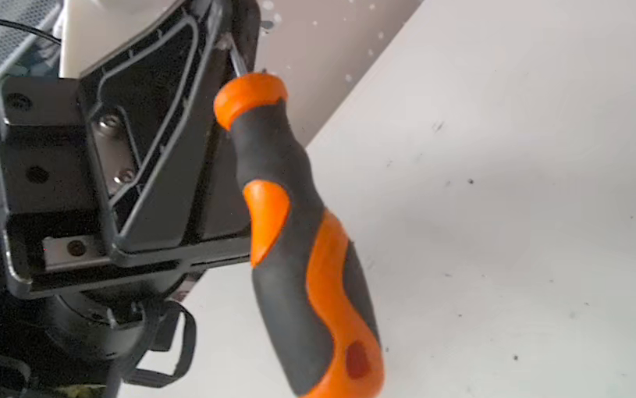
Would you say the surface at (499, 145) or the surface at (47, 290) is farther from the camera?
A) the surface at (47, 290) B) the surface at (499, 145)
B)
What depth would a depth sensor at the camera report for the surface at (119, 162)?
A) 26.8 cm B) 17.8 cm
B)
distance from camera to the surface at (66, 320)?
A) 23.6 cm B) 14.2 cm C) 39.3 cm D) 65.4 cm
A)
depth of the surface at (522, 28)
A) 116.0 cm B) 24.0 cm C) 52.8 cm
C)
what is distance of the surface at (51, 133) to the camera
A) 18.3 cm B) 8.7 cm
A)
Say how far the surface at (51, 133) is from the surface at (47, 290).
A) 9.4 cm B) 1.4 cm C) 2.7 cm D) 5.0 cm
D)
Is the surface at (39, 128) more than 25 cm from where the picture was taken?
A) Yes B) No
B)
